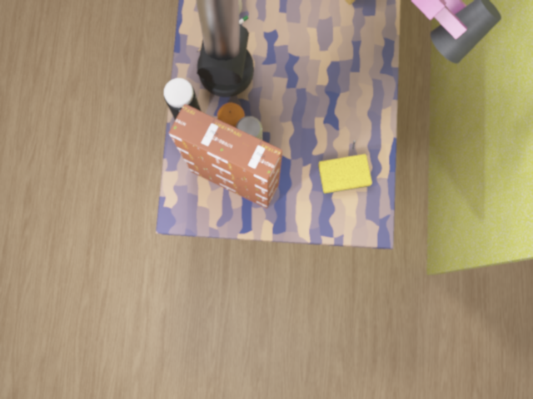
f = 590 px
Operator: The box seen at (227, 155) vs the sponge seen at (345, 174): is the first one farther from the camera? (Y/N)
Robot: N.
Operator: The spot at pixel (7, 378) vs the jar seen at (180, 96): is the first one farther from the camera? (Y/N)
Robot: Y.
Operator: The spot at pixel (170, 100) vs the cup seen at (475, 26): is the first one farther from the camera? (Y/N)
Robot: Y.
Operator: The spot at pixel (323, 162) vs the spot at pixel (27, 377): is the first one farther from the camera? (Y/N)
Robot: N.
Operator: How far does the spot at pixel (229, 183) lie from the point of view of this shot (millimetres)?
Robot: 1194
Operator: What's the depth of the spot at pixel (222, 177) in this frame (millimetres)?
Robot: 1166
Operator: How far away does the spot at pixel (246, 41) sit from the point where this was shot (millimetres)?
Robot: 1230
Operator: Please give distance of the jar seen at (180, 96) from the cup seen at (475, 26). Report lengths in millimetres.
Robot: 558
